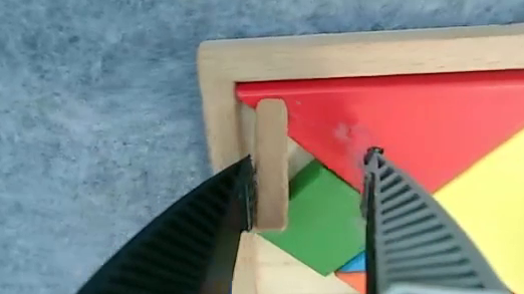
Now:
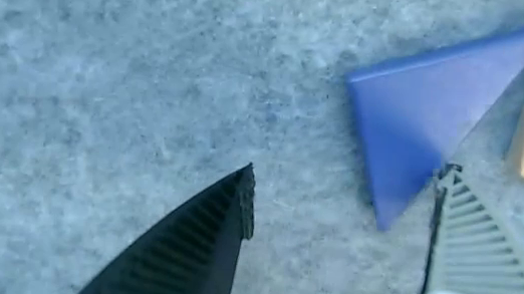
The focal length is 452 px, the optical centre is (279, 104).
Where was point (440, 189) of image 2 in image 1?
on the gripper
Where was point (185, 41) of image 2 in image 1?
out of view
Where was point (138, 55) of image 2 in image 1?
out of view
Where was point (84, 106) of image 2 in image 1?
out of view
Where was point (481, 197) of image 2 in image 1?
on the gripper
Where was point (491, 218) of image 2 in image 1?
on the gripper
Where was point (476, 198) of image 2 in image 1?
on the gripper
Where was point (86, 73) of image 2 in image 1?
out of view
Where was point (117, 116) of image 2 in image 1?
out of view
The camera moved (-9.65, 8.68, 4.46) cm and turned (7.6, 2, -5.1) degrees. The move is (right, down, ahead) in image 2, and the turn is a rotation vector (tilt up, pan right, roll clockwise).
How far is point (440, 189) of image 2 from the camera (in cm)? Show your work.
Same point in image 1: it moves with the camera, so can't triangulate
Estimated depth ≈ 10.8 cm
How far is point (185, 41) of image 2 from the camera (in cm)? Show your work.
Same point in image 1: out of view, so can't triangulate
Estimated depth ≈ 11.5 cm
